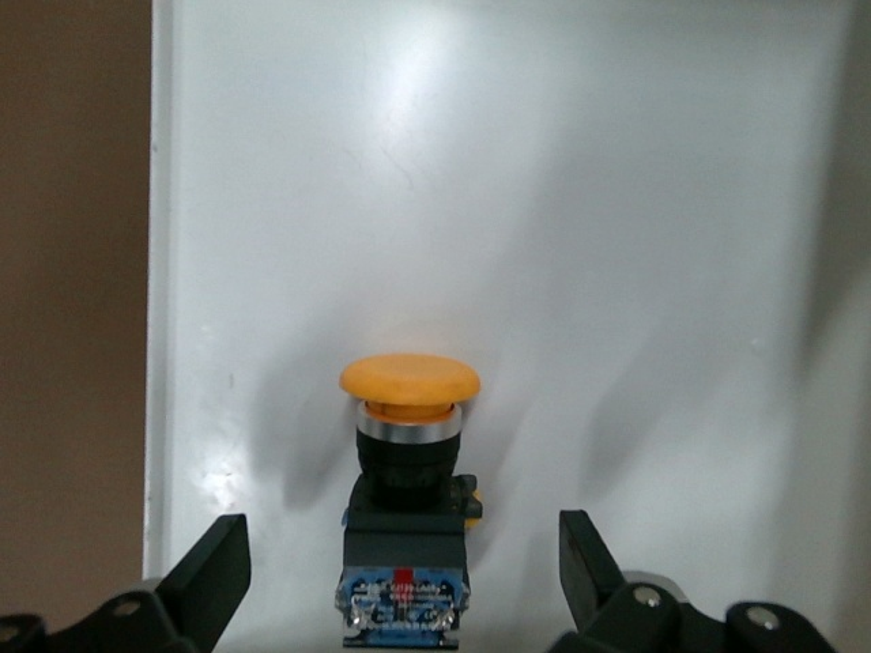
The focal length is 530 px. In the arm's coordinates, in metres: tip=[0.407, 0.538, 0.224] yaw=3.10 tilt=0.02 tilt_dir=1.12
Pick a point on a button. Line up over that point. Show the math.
Button: pixel (404, 463)
Where the gripper would land: (404, 520)
Offset right in the picture ≈ 0.003 m
Offset up in the picture ≈ 0.028 m
Picture right, in the arm's axes = (cos(yaw), sin(yaw)) = (cos(3.10), sin(3.10)) = (-0.999, 0.042)
Picture up, in the arm's axes = (-sin(yaw), cos(yaw)) = (-0.042, -0.999)
Move = offset right * picture right + offset up * picture up = 0.003 * (-0.999, 0.042) + 0.028 * (-0.042, -0.999) = (-0.004, -0.028) m
New position = tip + move = (0.407, 0.538) + (-0.004, -0.028) = (0.403, 0.510) m
Length of the move = sqrt((-0.004)^2 + (-0.028)^2) = 0.028 m
Lined up already (within 0.02 m)? 0.028 >= 0.02, so no
